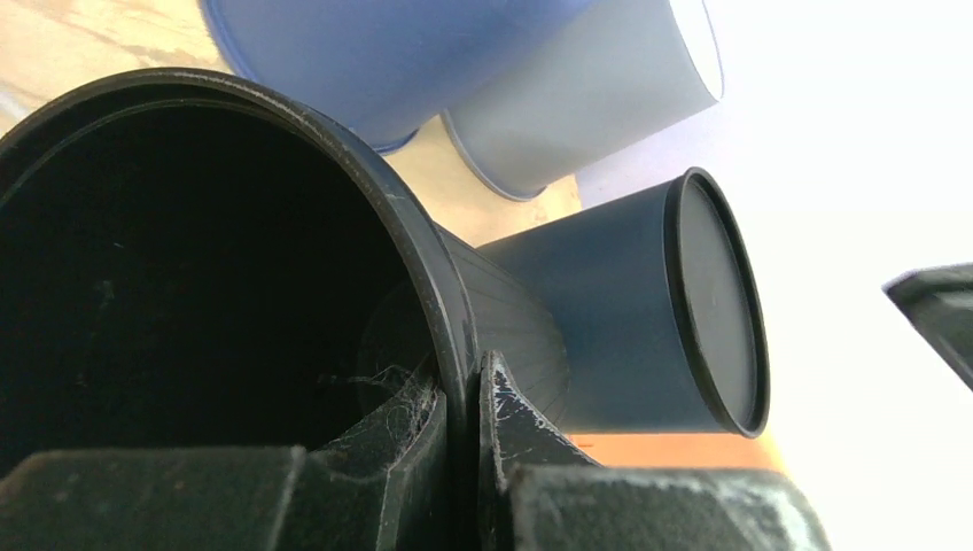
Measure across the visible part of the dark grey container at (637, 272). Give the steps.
Physical size ≈ 21.9 cm
Edges: (596, 207), (678, 430)
Apparent size = √((678 − 596)² + (430 − 207)²) = 238 px
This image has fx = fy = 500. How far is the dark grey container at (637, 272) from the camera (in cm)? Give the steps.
Depth = focal length × physical size ÷ apparent size = 500 × 21.9 ÷ 238 = 46.0 cm
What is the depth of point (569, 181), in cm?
81.0
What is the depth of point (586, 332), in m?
0.45
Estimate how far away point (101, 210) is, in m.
0.17
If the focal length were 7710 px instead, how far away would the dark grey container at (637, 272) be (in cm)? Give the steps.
Depth = focal length × physical size ÷ apparent size = 7710 × 21.9 ÷ 238 = 709.4 cm
